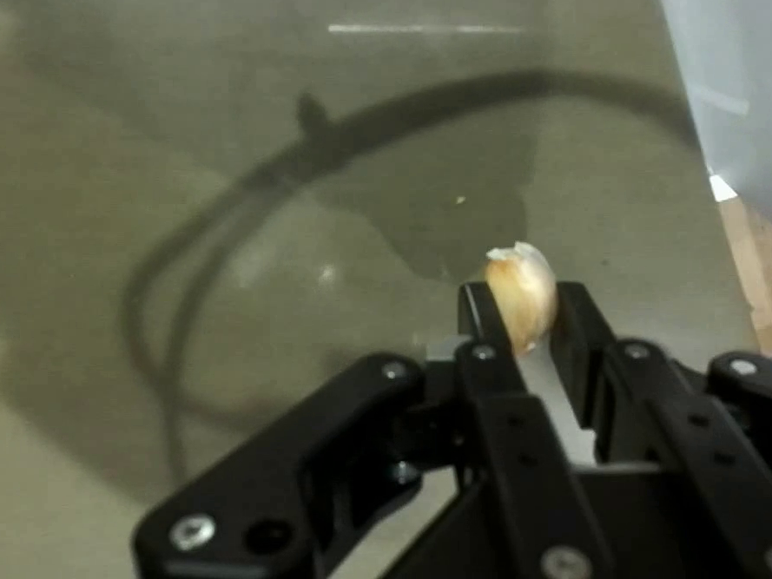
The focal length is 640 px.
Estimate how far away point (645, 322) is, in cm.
19.7
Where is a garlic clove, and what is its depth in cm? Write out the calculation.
Location: (518, 272)
Opposite edges: (508, 247), (542, 336)
Size in the image = sqrt((542 - 508)^2 + (336 - 247)^2) = 95 px
True size ≈ 2.5 cm
Distance from the camera = focal length * true size / size in the image = 640 * 2.5 / 95 = 16.8 cm
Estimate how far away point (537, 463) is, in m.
0.09
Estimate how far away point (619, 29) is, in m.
0.17
